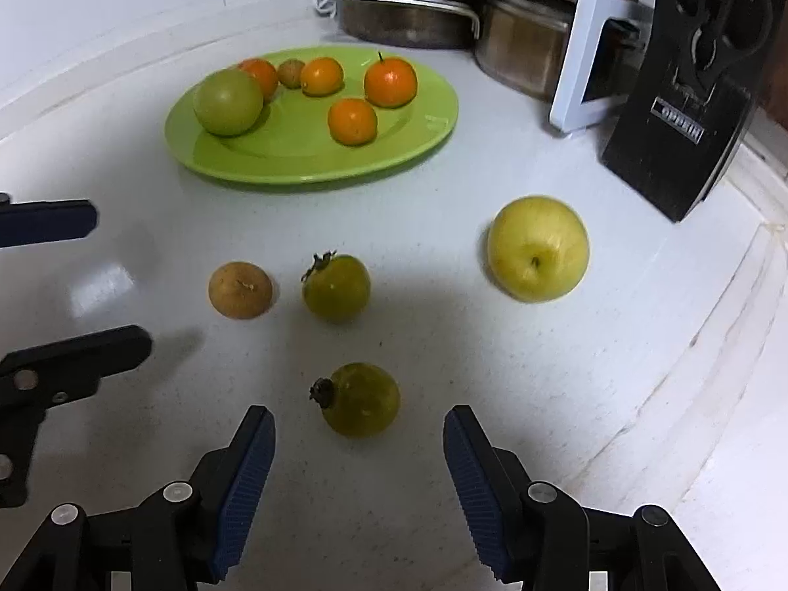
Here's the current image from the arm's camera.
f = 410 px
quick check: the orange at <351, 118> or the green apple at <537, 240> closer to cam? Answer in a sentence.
Between the orange at <351, 118> and the green apple at <537, 240>, the lens is nearest to the green apple.
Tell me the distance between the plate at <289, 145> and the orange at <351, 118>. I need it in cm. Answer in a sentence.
A string stretched from the plate at <289, 145> to the orange at <351, 118> would measure 4.9 centimetres.
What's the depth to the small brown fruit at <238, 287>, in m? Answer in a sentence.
Looking through the camera, the small brown fruit at <238, 287> is about 0.166 metres away.
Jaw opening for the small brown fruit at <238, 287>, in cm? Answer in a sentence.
The estimated width of the small brown fruit at <238, 287> is 2.8 centimetres.
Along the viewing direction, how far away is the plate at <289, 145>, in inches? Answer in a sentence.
The plate at <289, 145> appears at a camera distance of 10.1 inches.
